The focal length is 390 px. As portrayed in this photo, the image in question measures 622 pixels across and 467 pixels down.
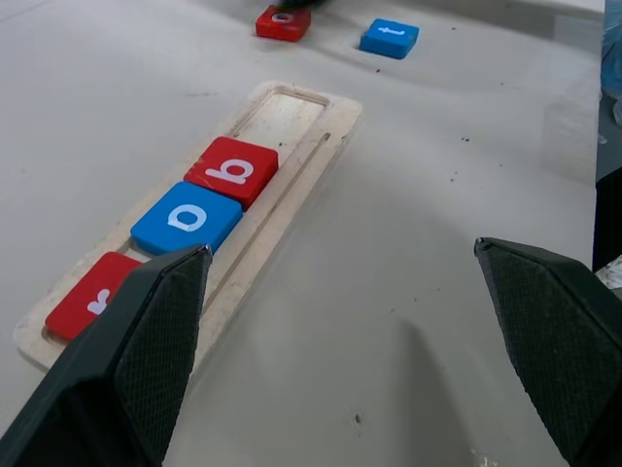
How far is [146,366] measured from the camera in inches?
2.56

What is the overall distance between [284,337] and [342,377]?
0.022 meters

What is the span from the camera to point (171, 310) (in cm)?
7.7

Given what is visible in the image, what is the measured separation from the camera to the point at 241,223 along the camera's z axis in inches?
5.85

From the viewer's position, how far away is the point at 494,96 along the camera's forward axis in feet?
0.712

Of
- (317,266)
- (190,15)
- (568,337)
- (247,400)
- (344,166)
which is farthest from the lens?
(190,15)

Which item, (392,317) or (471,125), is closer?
(392,317)

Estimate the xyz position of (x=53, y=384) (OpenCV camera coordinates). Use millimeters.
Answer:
(-38, 22, 55)

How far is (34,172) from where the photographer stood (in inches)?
6.70

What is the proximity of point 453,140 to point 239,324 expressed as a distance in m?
0.138

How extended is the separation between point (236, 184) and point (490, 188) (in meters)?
0.111

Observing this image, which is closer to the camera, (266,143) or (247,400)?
(247,400)

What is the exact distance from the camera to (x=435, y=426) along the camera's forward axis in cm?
10.9

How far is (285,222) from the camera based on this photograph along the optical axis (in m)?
0.152

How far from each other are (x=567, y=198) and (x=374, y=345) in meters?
0.114

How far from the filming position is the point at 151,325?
68 mm

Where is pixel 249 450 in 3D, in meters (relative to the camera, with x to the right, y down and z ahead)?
(-0.017, 0.060, 0.103)

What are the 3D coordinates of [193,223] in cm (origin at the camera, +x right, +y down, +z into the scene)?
(-4.4, -0.4, 14.2)

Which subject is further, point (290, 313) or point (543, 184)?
point (543, 184)

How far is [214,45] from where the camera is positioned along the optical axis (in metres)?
0.247

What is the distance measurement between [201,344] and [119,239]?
55 mm

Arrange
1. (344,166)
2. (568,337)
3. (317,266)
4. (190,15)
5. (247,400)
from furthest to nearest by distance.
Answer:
(190,15)
(344,166)
(317,266)
(247,400)
(568,337)

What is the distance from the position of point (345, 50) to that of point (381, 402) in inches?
8.50
